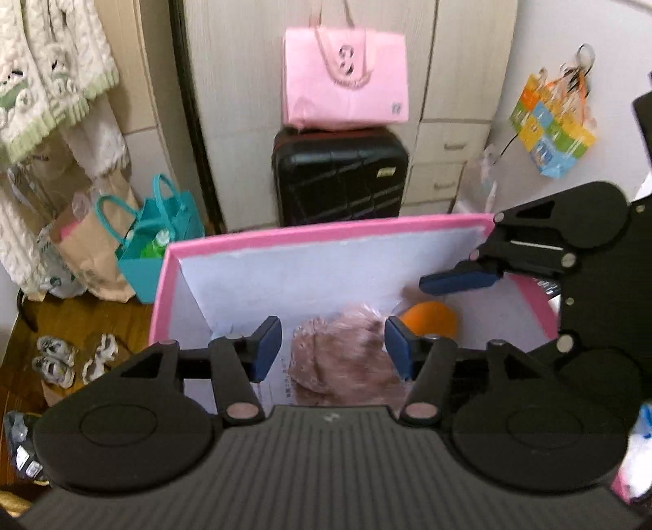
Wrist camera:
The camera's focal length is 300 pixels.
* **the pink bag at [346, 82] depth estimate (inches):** 26.8
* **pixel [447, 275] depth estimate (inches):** 6.8
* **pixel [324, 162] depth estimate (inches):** 28.7
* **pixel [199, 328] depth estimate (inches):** 7.2
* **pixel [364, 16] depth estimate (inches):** 25.6
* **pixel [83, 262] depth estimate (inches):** 26.3
